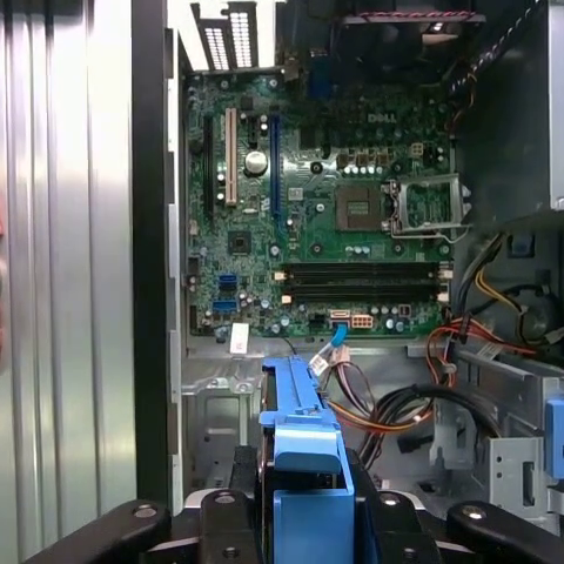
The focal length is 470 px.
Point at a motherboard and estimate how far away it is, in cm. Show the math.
Pixel: (326, 202)
Opposite edges: (324, 99), (324, 333)
Size in the image = 333 − 99 = 234 px
Physical size ≈ 21.6 cm
Depth = focal length × physical size ÷ size in the image = 470 × 21.6 ÷ 234 = 43.4 cm
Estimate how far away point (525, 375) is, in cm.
29.8
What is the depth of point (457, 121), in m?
0.42
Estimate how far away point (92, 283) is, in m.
0.45
